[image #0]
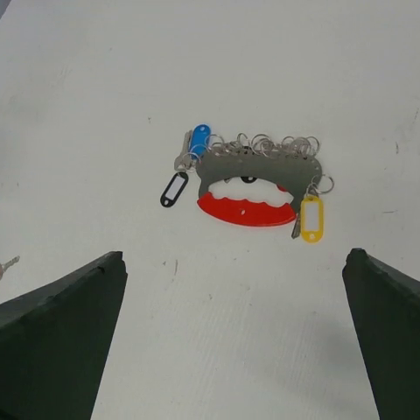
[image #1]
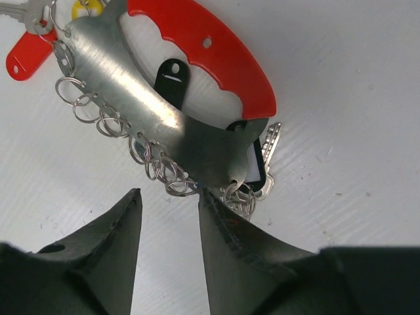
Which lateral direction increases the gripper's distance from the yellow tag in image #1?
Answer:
right
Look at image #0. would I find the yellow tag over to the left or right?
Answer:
right
